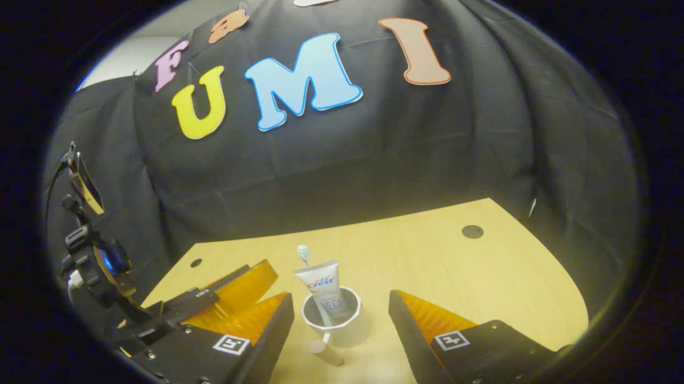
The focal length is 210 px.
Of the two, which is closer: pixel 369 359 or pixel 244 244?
pixel 369 359

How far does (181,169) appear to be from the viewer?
0.645 m

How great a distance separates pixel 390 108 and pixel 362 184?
267 mm

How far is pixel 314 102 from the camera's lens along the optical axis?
52.1cm

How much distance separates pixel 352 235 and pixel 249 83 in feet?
2.087

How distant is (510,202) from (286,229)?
834mm

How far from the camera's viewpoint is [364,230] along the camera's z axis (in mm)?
501

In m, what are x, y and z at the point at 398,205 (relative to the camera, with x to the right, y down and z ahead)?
(0.174, 0.045, 0.603)

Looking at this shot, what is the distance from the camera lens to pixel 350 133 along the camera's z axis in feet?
1.769

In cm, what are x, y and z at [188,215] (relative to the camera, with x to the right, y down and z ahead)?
(-69.8, 10.2, 71.2)

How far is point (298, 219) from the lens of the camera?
65.9 cm

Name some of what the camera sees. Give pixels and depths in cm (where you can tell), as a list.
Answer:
- pale wood-grain counter (470,277): 26.8 cm
- slim toothbrush (303,252)

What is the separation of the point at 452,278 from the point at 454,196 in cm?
37.2

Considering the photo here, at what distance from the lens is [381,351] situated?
0.614ft

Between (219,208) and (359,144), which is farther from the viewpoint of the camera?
(219,208)

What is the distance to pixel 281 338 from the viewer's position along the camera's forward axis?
88 mm

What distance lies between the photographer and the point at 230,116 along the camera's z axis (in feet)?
1.874

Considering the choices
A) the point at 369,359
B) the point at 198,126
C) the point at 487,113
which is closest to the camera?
the point at 369,359
